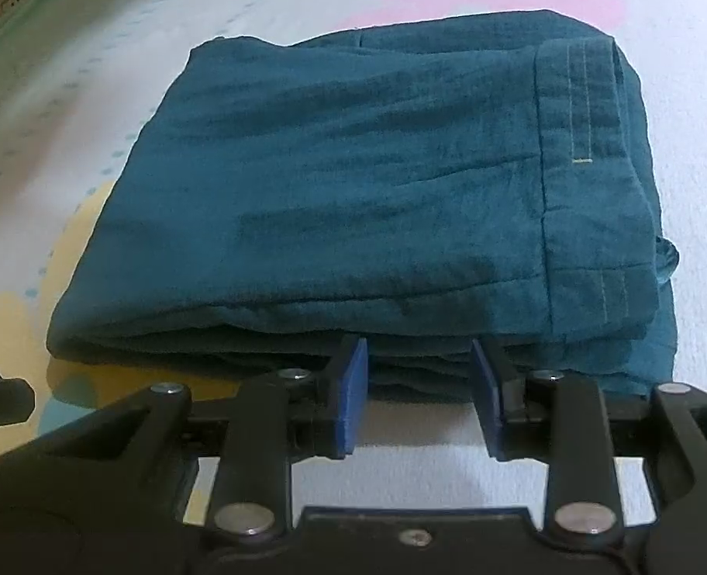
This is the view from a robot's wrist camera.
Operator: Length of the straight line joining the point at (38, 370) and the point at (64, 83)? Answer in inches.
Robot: 14.5 in.
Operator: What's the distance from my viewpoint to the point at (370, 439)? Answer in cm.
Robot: 18.2 cm.
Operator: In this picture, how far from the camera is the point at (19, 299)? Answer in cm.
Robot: 29.5 cm.
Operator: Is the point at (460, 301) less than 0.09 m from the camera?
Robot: No.
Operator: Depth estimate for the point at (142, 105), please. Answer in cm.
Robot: 42.1 cm.
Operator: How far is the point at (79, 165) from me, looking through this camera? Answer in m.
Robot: 0.392 m.
